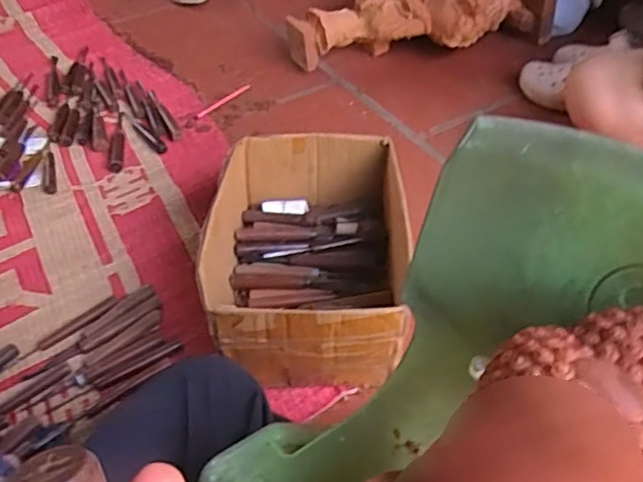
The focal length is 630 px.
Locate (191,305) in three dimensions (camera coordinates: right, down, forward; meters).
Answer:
(-0.182, 0.091, 0.870)

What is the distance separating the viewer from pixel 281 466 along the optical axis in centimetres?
44.9

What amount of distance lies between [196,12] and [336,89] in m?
0.449

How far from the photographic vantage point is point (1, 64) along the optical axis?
1282 mm

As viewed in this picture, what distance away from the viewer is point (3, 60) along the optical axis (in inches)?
51.13

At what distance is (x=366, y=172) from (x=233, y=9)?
75.6cm

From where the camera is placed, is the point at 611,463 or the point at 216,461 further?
the point at 216,461

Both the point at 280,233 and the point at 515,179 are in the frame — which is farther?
the point at 280,233

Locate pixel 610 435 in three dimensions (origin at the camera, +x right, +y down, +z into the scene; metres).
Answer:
(0.120, 0.081, 0.259)

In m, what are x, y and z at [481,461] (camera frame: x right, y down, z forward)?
(0.074, 0.103, 0.289)

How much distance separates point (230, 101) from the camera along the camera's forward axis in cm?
121.3

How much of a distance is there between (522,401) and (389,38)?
43.19 inches

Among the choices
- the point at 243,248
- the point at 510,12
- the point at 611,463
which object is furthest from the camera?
the point at 510,12

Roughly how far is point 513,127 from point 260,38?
109.6 cm

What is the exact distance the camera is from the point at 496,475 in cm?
28.3

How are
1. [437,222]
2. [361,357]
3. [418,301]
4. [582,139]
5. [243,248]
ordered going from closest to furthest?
[582,139] < [437,222] < [418,301] < [361,357] < [243,248]

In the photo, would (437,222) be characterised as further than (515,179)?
Yes

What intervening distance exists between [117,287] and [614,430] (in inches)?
29.98

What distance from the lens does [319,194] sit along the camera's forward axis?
37.85 inches

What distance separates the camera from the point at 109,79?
124.9cm

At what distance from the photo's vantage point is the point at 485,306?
41.7 centimetres

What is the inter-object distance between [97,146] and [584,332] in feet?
3.204

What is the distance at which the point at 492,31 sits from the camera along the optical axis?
1.303 m
